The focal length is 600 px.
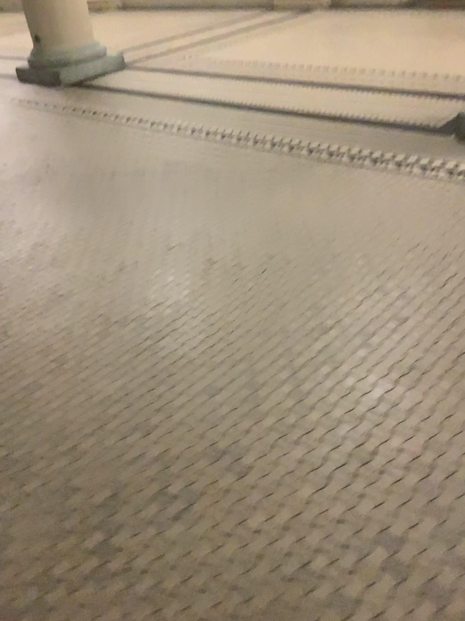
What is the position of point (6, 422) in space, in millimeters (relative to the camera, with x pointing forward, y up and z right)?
(1557, -288, -583)

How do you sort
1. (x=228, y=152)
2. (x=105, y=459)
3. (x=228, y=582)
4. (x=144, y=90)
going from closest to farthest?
(x=228, y=582) → (x=105, y=459) → (x=228, y=152) → (x=144, y=90)

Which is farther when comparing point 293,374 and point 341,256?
point 341,256

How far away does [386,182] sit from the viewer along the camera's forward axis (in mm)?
2520

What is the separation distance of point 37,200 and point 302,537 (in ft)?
7.27

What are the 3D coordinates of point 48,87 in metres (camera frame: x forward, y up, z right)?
(4.94, 1.84, -1.52)

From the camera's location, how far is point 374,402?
145 cm

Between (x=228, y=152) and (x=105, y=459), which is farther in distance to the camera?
(x=228, y=152)

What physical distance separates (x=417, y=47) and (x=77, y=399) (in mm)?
4252

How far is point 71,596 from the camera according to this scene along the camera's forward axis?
1.13m

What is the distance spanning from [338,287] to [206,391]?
59 cm

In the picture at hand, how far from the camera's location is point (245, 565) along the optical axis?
1137 millimetres

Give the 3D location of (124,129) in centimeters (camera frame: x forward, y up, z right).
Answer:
(367, 111, -66)

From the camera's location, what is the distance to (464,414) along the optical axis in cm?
137

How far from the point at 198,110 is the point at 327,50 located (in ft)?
5.47

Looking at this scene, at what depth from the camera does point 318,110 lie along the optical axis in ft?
11.5

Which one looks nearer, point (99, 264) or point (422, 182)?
point (99, 264)

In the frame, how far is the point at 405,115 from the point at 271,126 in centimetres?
74

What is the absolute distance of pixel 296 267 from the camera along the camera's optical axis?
202 cm

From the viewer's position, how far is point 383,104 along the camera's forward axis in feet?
11.3

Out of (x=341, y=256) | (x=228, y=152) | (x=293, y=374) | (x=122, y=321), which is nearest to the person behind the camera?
(x=293, y=374)

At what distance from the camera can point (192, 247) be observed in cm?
224

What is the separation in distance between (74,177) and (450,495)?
8.10 ft
